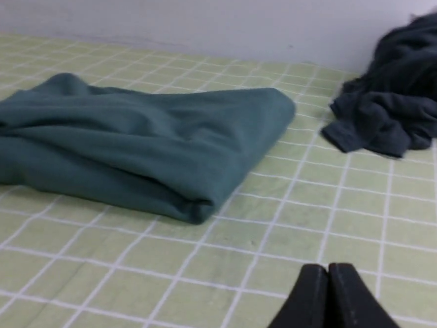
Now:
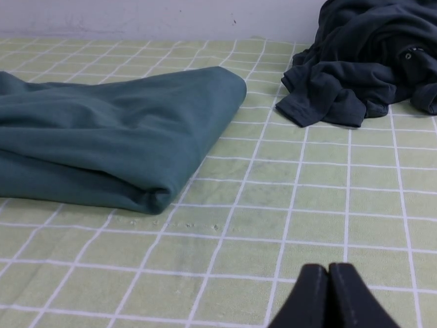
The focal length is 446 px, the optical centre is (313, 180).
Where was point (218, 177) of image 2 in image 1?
[259, 194]
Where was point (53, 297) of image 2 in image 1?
[95, 293]
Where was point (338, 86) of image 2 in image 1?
[386, 116]
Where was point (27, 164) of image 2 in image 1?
[84, 163]
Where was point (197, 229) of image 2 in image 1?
[235, 242]
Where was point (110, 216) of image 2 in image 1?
[154, 222]
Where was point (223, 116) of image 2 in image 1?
[270, 135]
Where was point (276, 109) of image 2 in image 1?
[321, 133]
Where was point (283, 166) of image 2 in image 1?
[323, 189]
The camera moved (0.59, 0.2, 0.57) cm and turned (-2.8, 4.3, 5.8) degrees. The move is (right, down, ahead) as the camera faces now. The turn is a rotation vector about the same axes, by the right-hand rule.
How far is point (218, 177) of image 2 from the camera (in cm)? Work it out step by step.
Same point in image 1: (259, 194)
Lens distortion: small
With the camera's turn undone = (259, 194) rotated by (2.8, -4.3, -5.8) degrees = (225, 179)
Disparity in x = 225 - 218 = 7 px, too small to triangulate
Depth by eye ~ 41.7 cm
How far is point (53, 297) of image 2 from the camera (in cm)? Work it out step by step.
Same point in image 1: (95, 293)
Lens distortion: small
With the camera's turn undone = (95, 293) rotated by (2.8, -4.3, -5.8) degrees = (67, 298)
Disparity in x = 67 - 53 = 14 px
Pixels from centre = 67 - 313 = -246 px
Depth = (focal length * move right - pixels from centre * move ahead) / disparity = (446 * 0.59 - (-246) * 0.57) / 14 = (263.14 - (-140.22)) / 14 = 403.36 / 14 = 28.8 cm
